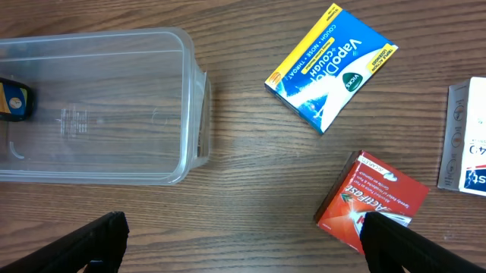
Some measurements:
The red box at column 372, row 204 lies ahead of the gripper tips, along the gripper axis, by 112 mm.
The arm's lateral step to align the jaws with the white box at column 470, row 148 is 204 mm right.
To face the blue-and-yellow cough-drop box at column 332, row 67 head-on, the arm should shift in its camera frame up.
Depth-wise, along the approach, the white box at column 470, row 148 lies in front of the fingers by 123 mm.
Counting only the direction the gripper points, the blue-and-yellow cough-drop box at column 332, row 67 is ahead of the jaw tips by 184 mm.
The sideways correction needed to align the end effector with the red box at column 372, row 204 is 123 mm right.
Horizontally, the blue-and-yellow cough-drop box at column 332, row 67 is offset from the gripper to the right.
